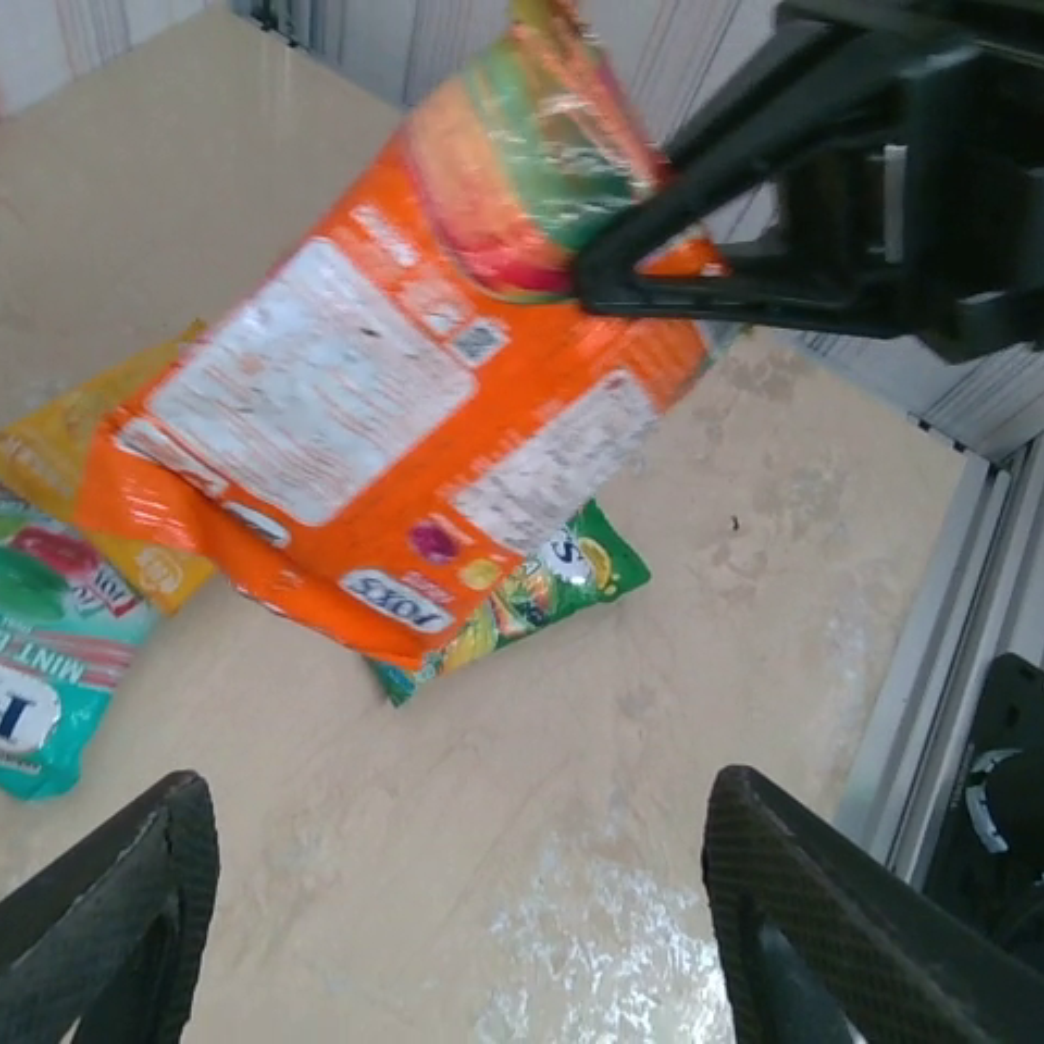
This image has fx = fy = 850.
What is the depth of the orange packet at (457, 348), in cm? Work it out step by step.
Real span ≈ 15.4 cm
Endpoints: (229, 577), (653, 153)
Apparent span = sqrt((653 - 229)^2 + (577 - 153)^2) = 600 px
Distance = focal length * real span / apparent span = 850 * 15.4 / 600 = 21.8 cm
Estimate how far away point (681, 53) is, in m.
0.599
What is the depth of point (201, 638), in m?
0.445
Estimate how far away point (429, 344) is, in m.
0.210
